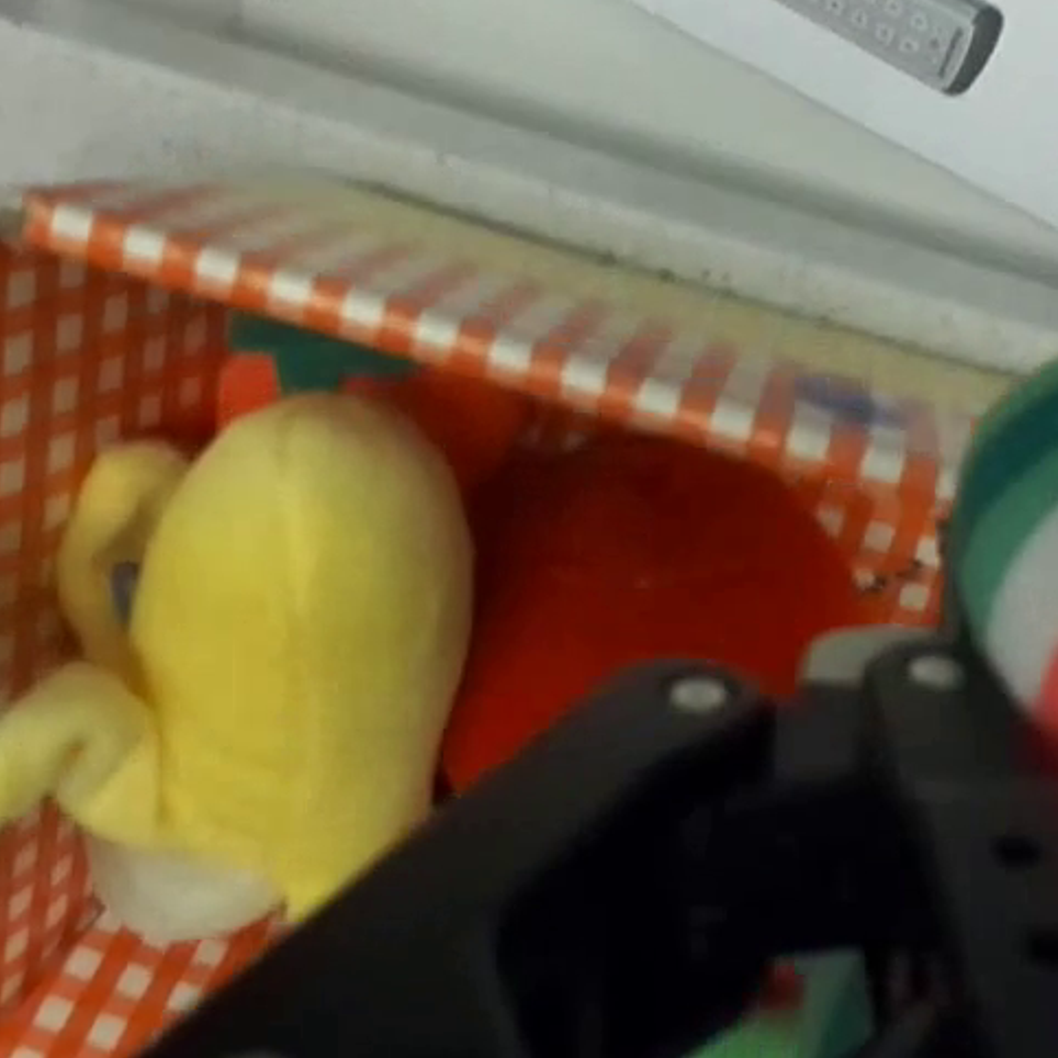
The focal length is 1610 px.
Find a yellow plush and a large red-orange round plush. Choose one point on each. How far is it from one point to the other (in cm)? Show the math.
Yellow plush: pixel (231, 738), depth ≈ 24.2 cm
Large red-orange round plush: pixel (661, 556), depth ≈ 27.5 cm
Gap in the image plane ≈ 6.8 cm
Depth gap = 27.5 - 24.2 = 3.3 cm
Total distance = sqrt(gap in the image plane^2 + depth gap^2) = sqrt(6.8^2 + 3.3^2) = 7.6 cm
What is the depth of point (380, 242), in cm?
25.9
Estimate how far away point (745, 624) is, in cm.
27.4
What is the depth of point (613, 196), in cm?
32.2
